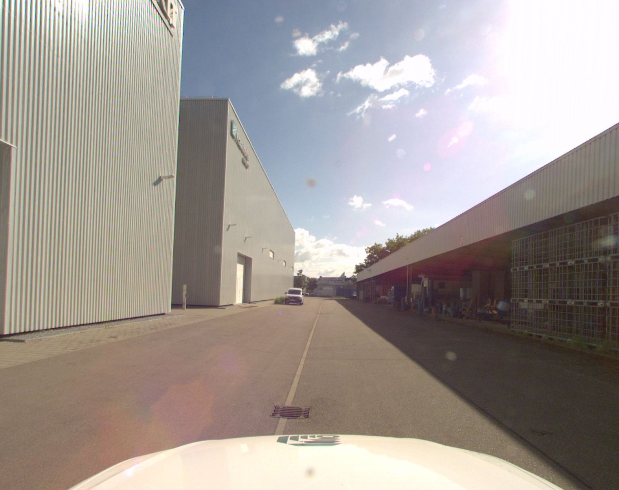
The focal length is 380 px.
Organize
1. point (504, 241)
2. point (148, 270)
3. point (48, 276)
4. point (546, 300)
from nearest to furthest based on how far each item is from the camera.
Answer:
point (48, 276), point (546, 300), point (148, 270), point (504, 241)

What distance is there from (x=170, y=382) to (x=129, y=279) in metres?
9.25

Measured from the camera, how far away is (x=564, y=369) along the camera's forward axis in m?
7.48

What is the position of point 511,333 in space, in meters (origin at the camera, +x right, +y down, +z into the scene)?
(7.48, 3.27, 14.00)

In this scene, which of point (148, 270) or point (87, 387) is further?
point (148, 270)

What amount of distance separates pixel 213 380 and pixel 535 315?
11774mm

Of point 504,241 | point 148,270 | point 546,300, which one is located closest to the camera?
point 546,300

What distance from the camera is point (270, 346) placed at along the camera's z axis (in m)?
10.2

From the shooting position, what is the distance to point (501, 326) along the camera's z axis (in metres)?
16.6

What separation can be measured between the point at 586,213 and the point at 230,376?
18318 mm

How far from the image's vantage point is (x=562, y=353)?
31.5 ft

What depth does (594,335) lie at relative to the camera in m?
11.7

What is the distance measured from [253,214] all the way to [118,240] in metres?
24.3

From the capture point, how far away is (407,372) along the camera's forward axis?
7031 millimetres

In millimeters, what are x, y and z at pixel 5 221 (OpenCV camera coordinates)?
(-6936, -509, 8670)

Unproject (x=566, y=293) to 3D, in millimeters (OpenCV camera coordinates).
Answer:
(7579, 1453, 11330)

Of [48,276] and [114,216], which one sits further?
[114,216]

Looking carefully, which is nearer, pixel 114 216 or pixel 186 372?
pixel 186 372

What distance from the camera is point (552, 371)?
23.6 ft

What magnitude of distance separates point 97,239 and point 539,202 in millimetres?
14468

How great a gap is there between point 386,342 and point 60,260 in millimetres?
9491

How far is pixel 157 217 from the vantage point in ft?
53.6

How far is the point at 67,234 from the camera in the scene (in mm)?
10589
